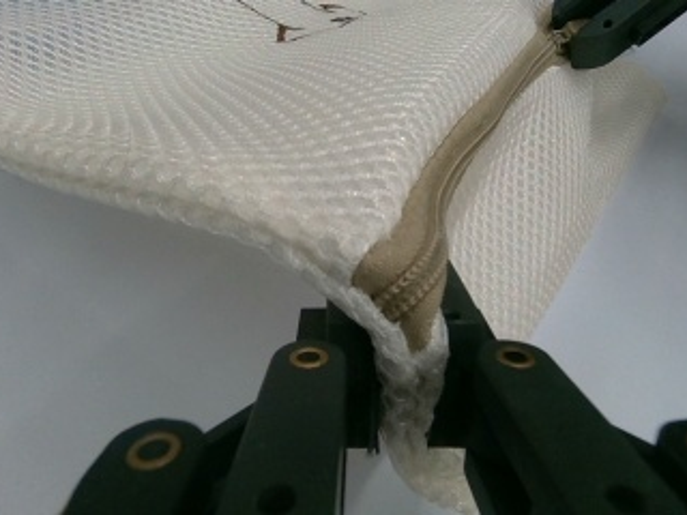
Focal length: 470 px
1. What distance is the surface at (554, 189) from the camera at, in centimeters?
16.6 cm from the camera.
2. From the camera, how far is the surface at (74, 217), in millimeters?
Depth: 139 mm.
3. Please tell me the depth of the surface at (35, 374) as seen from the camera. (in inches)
About 4.5 in from the camera.
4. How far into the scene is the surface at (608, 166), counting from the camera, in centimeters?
Roughly 20.9 cm.
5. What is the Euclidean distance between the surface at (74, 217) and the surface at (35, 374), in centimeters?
It's about 4.8 cm.
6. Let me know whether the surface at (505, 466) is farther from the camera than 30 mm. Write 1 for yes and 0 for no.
1
